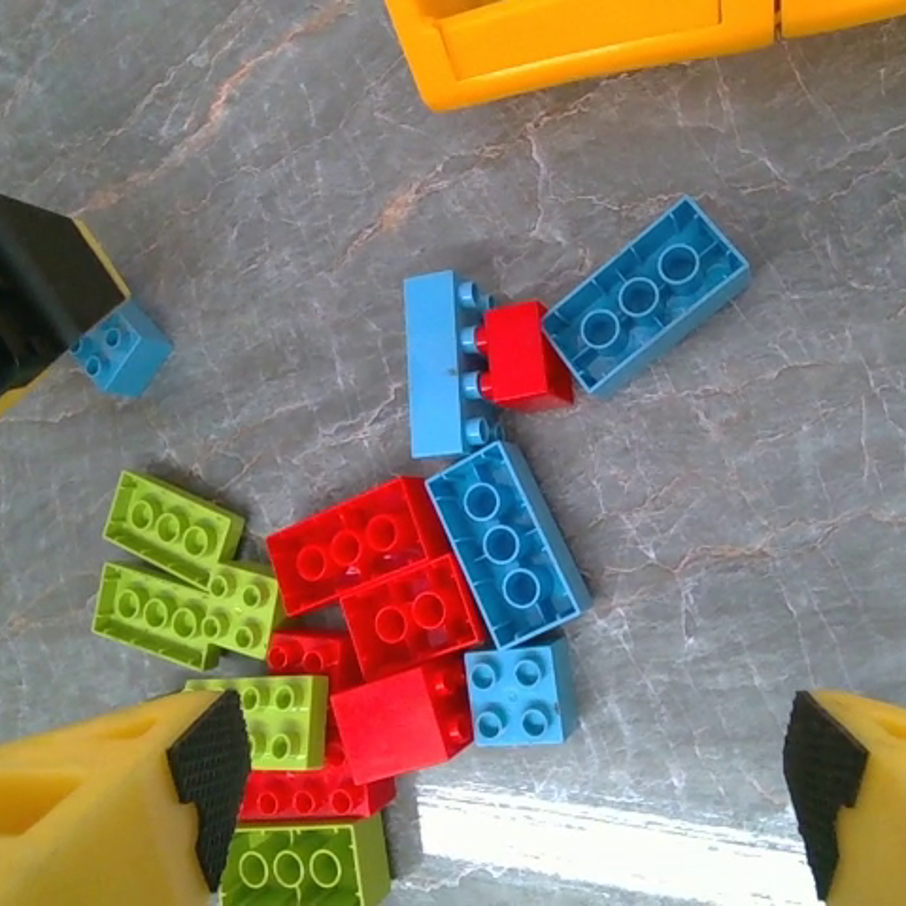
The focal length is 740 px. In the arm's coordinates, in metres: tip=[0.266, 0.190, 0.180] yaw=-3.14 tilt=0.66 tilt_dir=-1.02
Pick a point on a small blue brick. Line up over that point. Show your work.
Small blue brick: at (523, 693)
Spot straight below the gripper: (700, 596)
Offset right in the picture ≈ -0.056 m
Offset up in the picture ≈ -0.032 m
Picture right, in the arm's axes = (cos(yaw), sin(yaw)) = (cos(-3.14), sin(-3.14)) = (-1.000, -0.002)
Picture up, in the arm's axes = (-sin(yaw), cos(yaw)) = (0.002, -1.000)
Move = offset right × picture right + offset up × picture up = -0.056 × (-1.000, -0.002) + (-0.032) × (0.002, -1.000) = (0.056, 0.032) m
Target = tip + move = (0.266, 0.190) + (0.056, 0.032) = (0.322, 0.222) m
Length of the move = √(0.056² + 0.032²) = 0.064 m
Already lined up (within 0.02 m)? 0.064 ≥ 0.02, so no
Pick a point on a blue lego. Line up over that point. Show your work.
Blue lego: at (682, 268)
Spot straight below the gripper: (700, 596)
Offset right in the picture ≈ -0.001 m
Offset up in the picture ≈ 0.107 m
Picture right, in the arm's axes = (cos(yaw), sin(yaw)) = (cos(-3.14), sin(-3.14)) = (-1.000, -0.002)
Picture up, in the arm's axes = (-sin(yaw), cos(yaw)) = (0.002, -1.000)
Move = offset right × picture right + offset up × picture up = -0.001 × (-1.000, -0.002) + 0.107 × (0.002, -1.000) = (0.001, -0.107) m
Target = tip + move = (0.266, 0.190) + (0.001, -0.107) = (0.267, 0.083) m
Length of the move = √(0.001² + (-0.107)²) = 0.107 m
Already lined up (within 0.02 m)? 0.107 ≥ 0.02, so no
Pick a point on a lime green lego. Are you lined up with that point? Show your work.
Lime green lego: at (284, 706)
Spot straight below the gripper: (700, 596)
Offset right in the picture ≈ -0.140 m
Offset up in the picture ≈ -0.040 m
Picture right, in the arm's axes = (cos(yaw), sin(yaw)) = (cos(-3.14), sin(-3.14)) = (-1.000, -0.002)
Picture up, in the arm's axes = (-sin(yaw), cos(yaw)) = (0.002, -1.000)
Move = offset right × picture right + offset up × picture up = -0.140 × (-1.000, -0.002) + (-0.040) × (0.002, -1.000) = (0.140, 0.040) m
Target = tip + move = (0.266, 0.190) + (0.140, 0.040) = (0.406, 0.230) m
Length of the move = √(0.140² + 0.040²) = 0.146 m
Lined up (within 0.02 m)? 0.146 ≥ 0.02, so no
